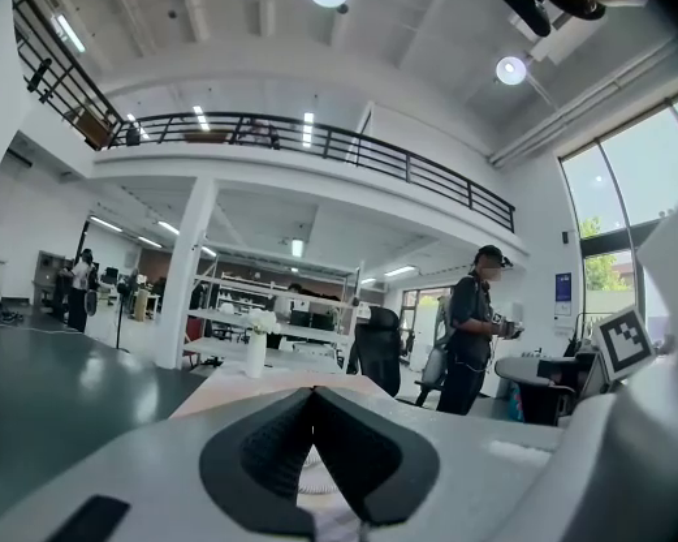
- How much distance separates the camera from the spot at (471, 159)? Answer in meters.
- It's roughly 3.385 meters from the lens.
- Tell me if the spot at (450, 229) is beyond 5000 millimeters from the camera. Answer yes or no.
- no
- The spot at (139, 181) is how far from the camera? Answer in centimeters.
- I'd say 185.7 centimeters.
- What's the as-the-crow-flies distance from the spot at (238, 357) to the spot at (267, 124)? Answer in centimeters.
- Best guess: 335.6 centimeters.
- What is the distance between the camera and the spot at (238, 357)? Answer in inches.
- Depth: 75.7 inches.
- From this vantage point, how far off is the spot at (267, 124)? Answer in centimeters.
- 257.0 centimeters.
